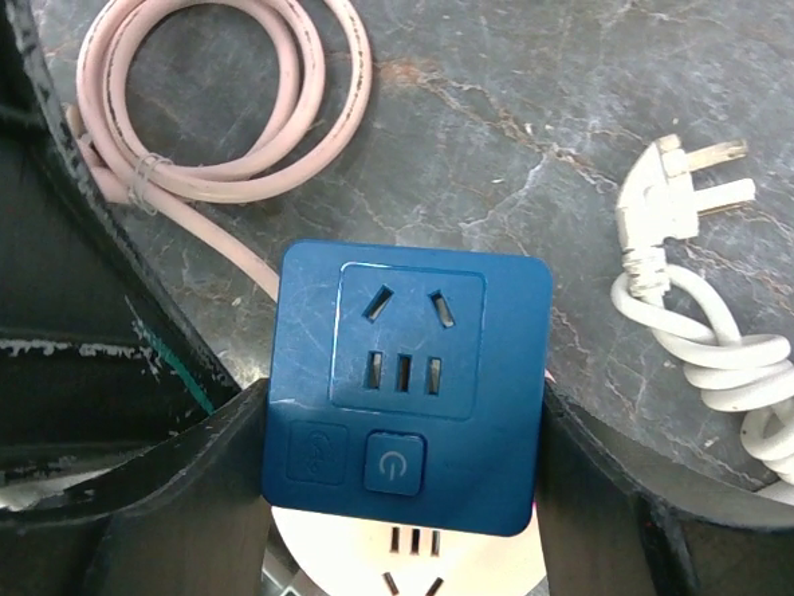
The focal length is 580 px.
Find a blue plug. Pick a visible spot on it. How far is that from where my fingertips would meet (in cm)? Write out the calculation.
Where the fingertips would meet: pixel (403, 389), depth ≈ 15.0 cm
Blue plug: pixel (411, 325), depth ≈ 12.4 cm
Forward = object depth − fingertip depth = 12.4 − 15.0 = -2.6 cm
Right of the fingertips ≈ 0.2 cm
Down from the fingertips ≈ -1.6 cm
Total distance = √(forward² + right² + down²) = √((-2.6)² + 0.2² + (-1.6)²) = 3.1 cm
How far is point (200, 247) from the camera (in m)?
0.22
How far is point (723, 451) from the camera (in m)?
0.20
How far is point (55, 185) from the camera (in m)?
0.10
